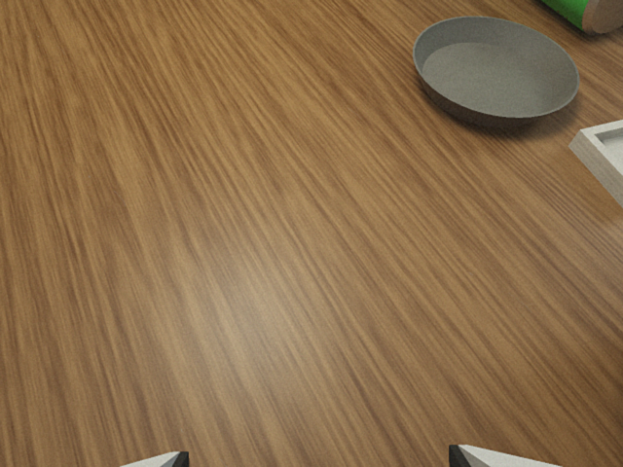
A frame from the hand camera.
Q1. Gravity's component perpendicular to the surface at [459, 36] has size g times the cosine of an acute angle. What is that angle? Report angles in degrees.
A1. 57°.

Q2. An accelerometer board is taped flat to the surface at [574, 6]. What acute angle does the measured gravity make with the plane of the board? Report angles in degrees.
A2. 21°.

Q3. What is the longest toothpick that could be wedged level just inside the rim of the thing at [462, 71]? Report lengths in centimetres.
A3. 10.5cm.

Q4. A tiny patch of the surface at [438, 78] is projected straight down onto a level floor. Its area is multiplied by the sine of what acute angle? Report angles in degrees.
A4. 90°.

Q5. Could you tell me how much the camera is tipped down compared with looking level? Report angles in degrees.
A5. 56°.

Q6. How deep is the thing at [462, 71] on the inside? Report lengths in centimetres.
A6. 1.5cm.

